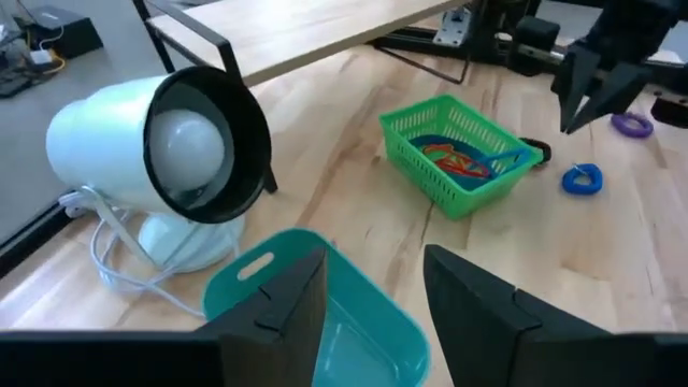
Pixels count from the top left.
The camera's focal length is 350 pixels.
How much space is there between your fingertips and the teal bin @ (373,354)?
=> 7.7 inches
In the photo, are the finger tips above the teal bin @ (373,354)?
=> yes
